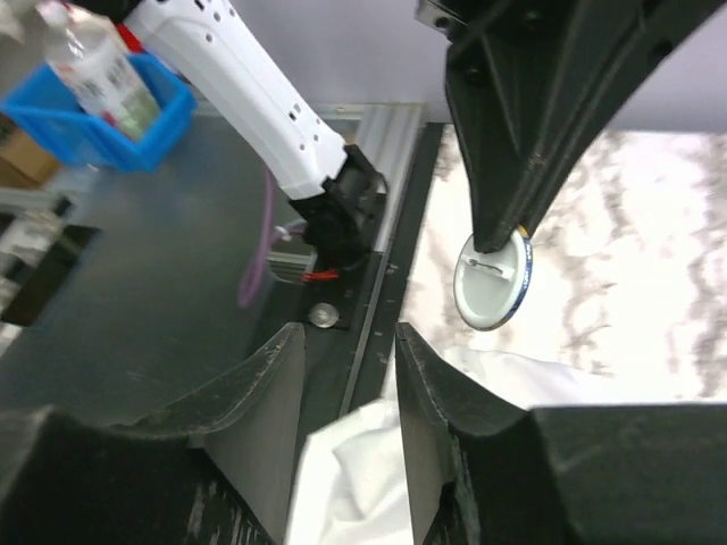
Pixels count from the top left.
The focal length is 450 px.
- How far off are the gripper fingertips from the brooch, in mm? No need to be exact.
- 57 mm
